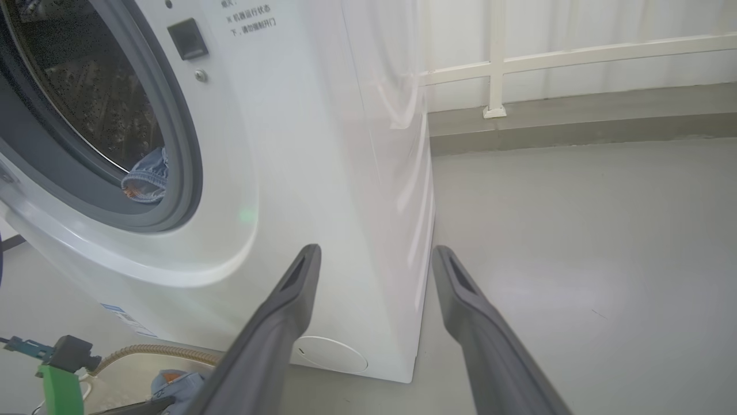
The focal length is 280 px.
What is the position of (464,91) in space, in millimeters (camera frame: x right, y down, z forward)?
(344, -495, 1012)

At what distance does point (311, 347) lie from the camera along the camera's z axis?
0.389 meters

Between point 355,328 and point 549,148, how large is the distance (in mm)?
866

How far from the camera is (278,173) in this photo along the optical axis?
0.209 m

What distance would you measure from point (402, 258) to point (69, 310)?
91.4 cm

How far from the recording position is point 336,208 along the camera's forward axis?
0.216 meters

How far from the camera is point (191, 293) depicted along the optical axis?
0.375 meters

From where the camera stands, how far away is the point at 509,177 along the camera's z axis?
0.789 meters

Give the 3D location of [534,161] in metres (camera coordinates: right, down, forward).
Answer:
(0.489, -0.200, 0.827)

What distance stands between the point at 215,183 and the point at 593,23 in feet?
3.639

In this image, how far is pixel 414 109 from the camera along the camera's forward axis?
42.8 cm

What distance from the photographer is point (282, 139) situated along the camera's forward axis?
0.190 m

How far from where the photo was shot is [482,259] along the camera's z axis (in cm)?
58.3

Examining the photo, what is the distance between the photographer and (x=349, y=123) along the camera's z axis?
7.51 inches

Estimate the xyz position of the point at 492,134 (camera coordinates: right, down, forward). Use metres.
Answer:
(0.392, -0.302, 0.894)

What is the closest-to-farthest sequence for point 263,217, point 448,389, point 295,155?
point 295,155, point 263,217, point 448,389

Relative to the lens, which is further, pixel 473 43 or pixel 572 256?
pixel 473 43

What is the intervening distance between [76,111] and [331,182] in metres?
0.450

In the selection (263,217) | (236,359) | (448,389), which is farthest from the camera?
(448,389)

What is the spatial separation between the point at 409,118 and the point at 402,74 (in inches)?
2.22

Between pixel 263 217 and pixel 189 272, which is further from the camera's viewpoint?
pixel 189 272

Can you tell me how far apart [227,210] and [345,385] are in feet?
1.066

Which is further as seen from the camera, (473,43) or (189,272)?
(473,43)
